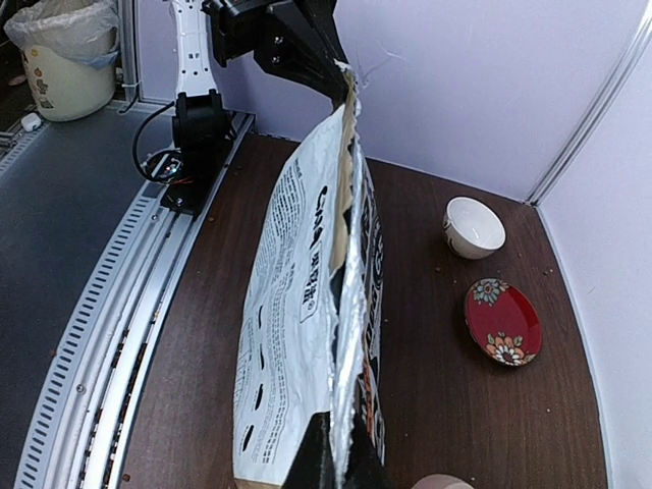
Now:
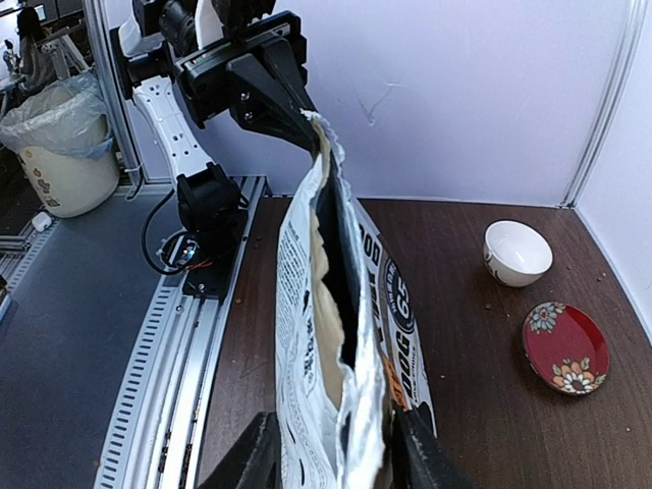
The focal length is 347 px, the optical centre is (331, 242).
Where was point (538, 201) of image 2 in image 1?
[504, 192]
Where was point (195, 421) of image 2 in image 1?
[153, 322]
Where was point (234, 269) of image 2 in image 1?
[212, 191]
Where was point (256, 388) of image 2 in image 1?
[214, 299]
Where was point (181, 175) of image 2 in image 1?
[183, 93]
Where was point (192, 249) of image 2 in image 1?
[174, 166]
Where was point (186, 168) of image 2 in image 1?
[190, 88]
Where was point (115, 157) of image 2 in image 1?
[115, 72]
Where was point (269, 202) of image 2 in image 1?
[254, 138]
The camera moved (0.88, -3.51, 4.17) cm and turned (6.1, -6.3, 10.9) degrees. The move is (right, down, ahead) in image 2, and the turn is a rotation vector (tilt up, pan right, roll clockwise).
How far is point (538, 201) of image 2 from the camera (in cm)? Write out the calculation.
Same point in image 1: (504, 192)
Lens distortion: too large to triangulate
Estimated depth ≈ 72.0 cm
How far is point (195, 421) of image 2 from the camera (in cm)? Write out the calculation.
Same point in image 1: (153, 322)
Lens distortion: too large to triangulate
Estimated depth ≈ 35.4 cm
